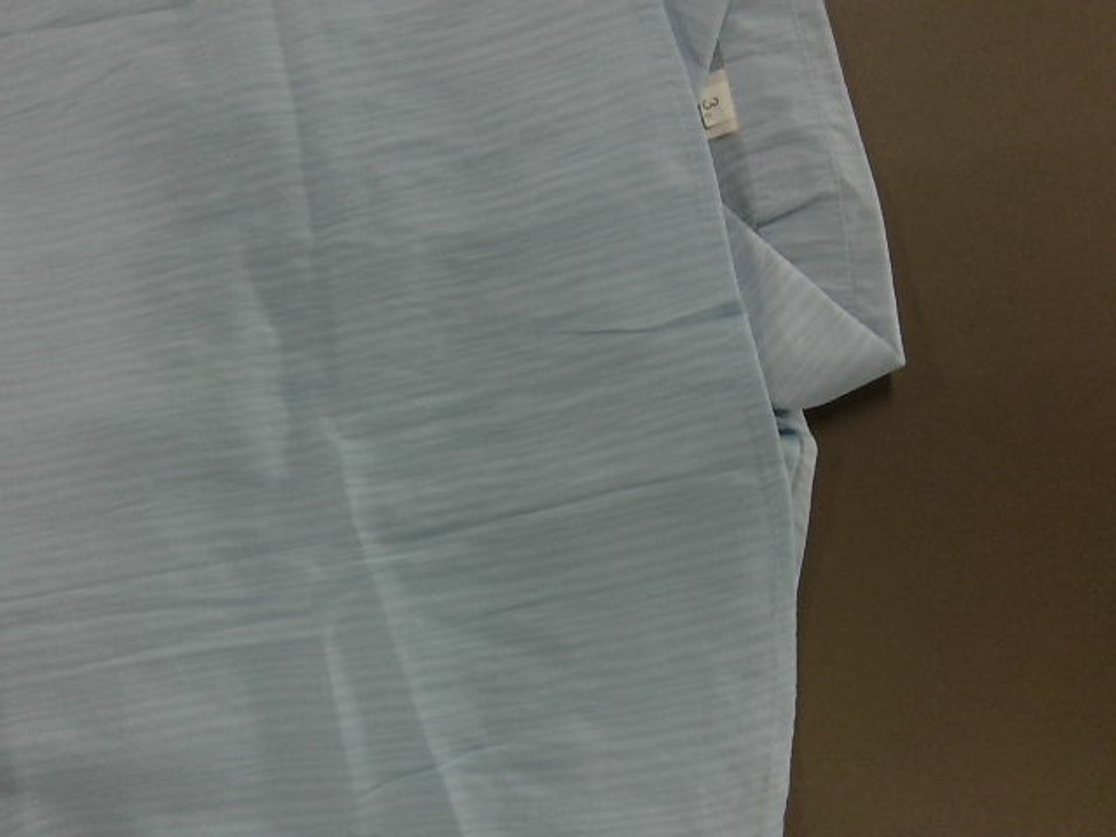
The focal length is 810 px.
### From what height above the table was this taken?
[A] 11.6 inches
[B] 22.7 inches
[A]

